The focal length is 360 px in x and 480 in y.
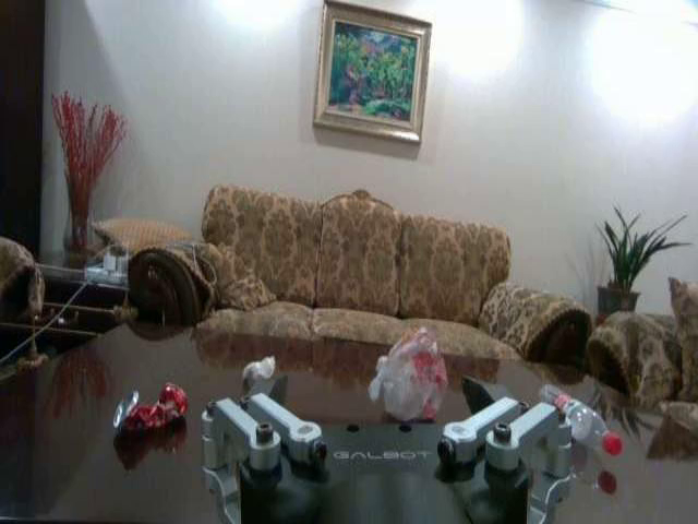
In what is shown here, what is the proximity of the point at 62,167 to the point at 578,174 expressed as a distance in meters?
3.73

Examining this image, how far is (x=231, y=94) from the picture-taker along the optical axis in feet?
8.11

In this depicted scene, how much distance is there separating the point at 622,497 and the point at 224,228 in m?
2.07

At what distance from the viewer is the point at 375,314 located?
7.060 ft

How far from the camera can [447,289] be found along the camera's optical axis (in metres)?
2.31

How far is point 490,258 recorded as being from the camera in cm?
236.3

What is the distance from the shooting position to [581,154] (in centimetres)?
274.3

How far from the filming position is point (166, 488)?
0.51 m

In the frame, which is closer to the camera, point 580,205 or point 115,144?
point 115,144

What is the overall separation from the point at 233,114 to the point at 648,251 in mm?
2963

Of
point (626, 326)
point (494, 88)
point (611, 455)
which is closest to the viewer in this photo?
point (611, 455)

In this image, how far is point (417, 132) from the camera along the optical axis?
2.61 metres

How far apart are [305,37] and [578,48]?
2.06 m

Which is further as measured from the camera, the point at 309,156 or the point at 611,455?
the point at 309,156

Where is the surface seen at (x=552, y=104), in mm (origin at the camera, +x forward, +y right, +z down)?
(2697, 1517, -924)

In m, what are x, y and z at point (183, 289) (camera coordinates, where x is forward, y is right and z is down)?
(1.631, -0.782, 0.082)

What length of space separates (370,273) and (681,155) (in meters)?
2.65

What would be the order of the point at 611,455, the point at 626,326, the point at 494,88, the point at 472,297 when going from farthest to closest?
the point at 494,88 > the point at 472,297 > the point at 626,326 > the point at 611,455

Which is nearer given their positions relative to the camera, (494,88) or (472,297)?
(472,297)

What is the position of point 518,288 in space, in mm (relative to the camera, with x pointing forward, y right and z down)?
(2133, 995, 102)

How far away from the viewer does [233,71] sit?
2467 millimetres

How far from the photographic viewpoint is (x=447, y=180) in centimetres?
265.9

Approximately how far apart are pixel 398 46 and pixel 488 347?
1708 millimetres
